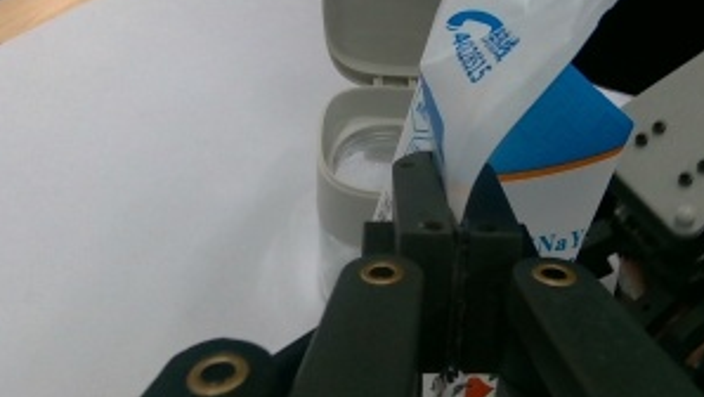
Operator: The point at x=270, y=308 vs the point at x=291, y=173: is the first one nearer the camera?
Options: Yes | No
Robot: Yes
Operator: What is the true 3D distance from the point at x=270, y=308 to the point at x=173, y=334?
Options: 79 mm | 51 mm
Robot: 51 mm
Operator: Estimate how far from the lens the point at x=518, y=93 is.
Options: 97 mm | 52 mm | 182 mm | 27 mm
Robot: 97 mm
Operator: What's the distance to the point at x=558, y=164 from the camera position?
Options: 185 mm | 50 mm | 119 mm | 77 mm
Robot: 119 mm
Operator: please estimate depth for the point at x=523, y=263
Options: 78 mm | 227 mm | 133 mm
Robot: 78 mm
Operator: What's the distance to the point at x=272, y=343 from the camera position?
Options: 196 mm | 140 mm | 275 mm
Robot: 275 mm
